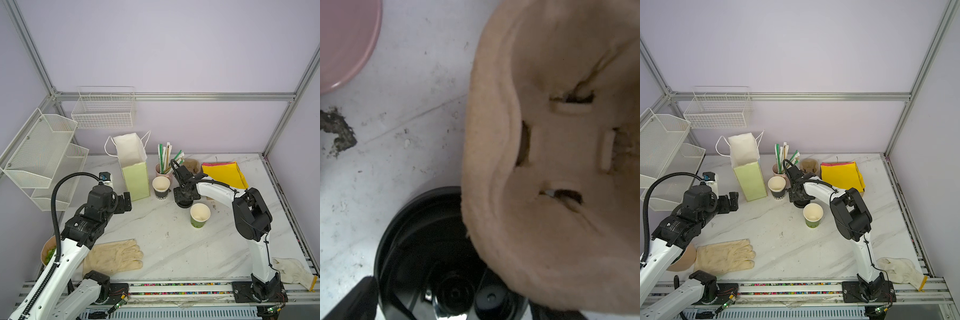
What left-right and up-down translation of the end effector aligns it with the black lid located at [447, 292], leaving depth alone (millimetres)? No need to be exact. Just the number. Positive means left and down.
+1, +6
